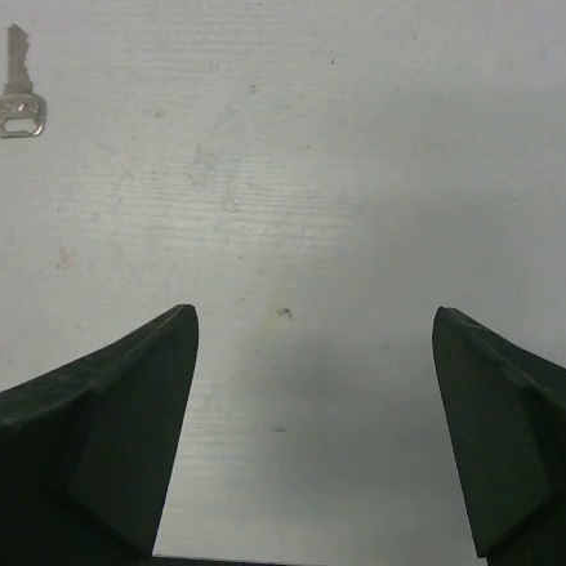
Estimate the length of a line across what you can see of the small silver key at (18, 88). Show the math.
Actual size ≈ 5.2 cm
Edges: (18, 26), (18, 136)
Apparent size = 136 - 26 = 110 px
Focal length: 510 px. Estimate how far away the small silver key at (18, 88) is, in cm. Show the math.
Depth = focal length * actual size / apparent size = 510 * 5.2 / 110 = 24.1 cm
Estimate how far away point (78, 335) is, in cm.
22.1
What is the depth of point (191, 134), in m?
0.227
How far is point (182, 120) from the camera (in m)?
0.227
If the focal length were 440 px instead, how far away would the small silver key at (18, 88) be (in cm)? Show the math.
Depth = focal length * actual size / apparent size = 440 * 5.2 / 110 = 20.8 cm
